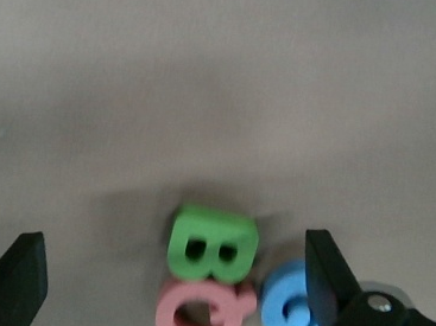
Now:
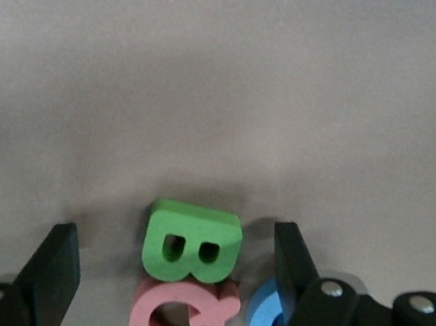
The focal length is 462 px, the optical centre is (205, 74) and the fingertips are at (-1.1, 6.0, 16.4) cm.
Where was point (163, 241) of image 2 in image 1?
[186, 244]
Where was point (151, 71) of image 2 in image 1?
[162, 77]
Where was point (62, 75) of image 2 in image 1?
[79, 82]
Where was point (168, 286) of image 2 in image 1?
[190, 285]
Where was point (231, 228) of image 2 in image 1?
[248, 231]
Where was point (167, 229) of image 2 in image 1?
[190, 233]
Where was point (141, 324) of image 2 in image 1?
[167, 320]
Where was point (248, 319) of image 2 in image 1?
[261, 306]
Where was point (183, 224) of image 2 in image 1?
[204, 229]
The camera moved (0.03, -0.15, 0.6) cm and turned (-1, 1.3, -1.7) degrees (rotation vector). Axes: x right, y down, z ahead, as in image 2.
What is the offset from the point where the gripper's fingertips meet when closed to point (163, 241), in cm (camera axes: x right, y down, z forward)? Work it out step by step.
In image 1: (186, 244)
Lens distortion: small
Corrected for the turn = (186, 244) rotated by (1, -1.3, 1.7) degrees = (171, 234)
Shift in x = 171 - 163 = 8 px, too small to triangulate
Estimated depth ~ 15.0 cm
Right of the camera = (x - centre x) * depth / focal length = (163 - 205) * 15.0 / 462 = -1.4 cm
Down from the camera = (y - centre y) * depth / focal length = (241 - 74) * 15.0 / 462 = 5.4 cm
Offset = (right, down, depth) - fingertips = (-1.4, 5.4, 15.0) - (-1.1, 6.0, 16.4) = (-0.3, -0.6, -1.4) cm
Between the fingers? yes
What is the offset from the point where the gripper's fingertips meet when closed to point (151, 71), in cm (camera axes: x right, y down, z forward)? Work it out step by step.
In image 1: (162, 77)
Lens distortion: small
Corrected for the turn = (162, 77) rotated by (1, -1.3, 1.7) degrees = (151, 67)
Shift in y = 67 - 71 = -4 px, too small to triangulate
Estimated depth ~ 14.7 cm
Right of the camera = (x - centre x) * depth / focal length = (151 - 205) * 14.7 / 462 = -1.7 cm
Down from the camera = (y - centre y) * depth / focal length = (71 - 74) * 14.7 / 462 = -0.1 cm
Offset = (right, down, depth) - fingertips = (-1.7, -0.1, 14.7) - (-1.1, 6.0, 16.4) = (-0.6, -6.1, -1.7) cm
Between the fingers? no
